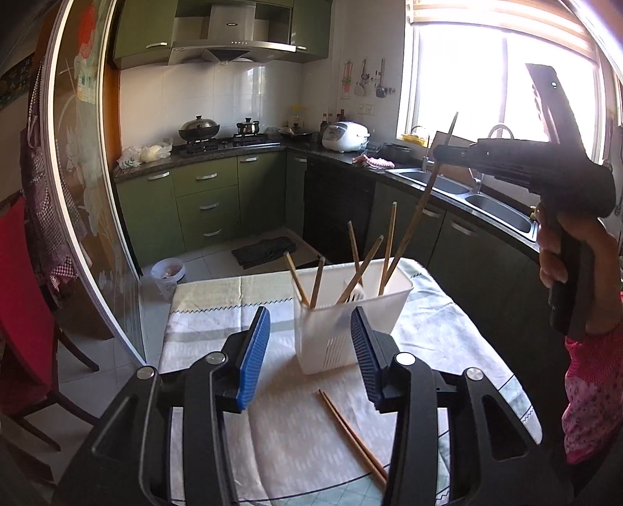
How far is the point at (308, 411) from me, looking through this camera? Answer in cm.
28.2 cm

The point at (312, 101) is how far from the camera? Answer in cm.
195.5 cm

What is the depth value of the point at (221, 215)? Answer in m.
1.701 m

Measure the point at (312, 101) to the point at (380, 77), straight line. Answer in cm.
77.0 cm

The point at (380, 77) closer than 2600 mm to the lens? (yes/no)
yes

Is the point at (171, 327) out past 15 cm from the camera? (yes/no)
yes

